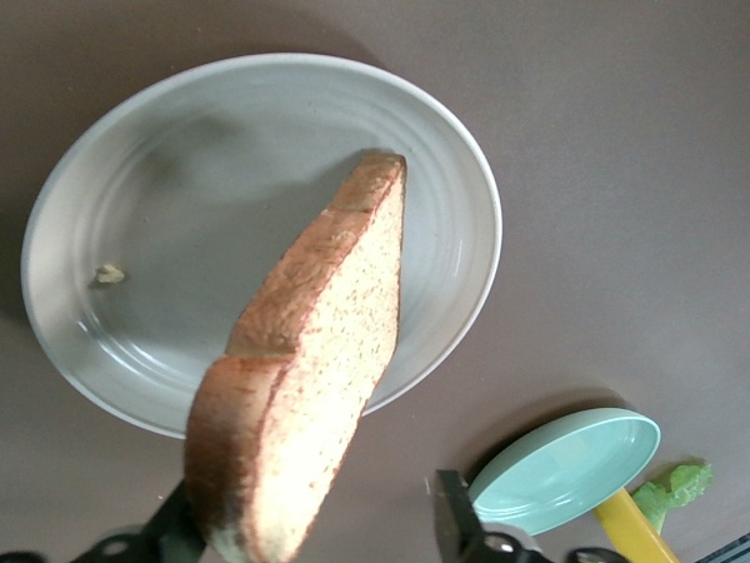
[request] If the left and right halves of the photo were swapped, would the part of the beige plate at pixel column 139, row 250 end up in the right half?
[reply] Yes.
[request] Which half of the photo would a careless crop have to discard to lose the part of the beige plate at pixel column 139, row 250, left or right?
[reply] Left.
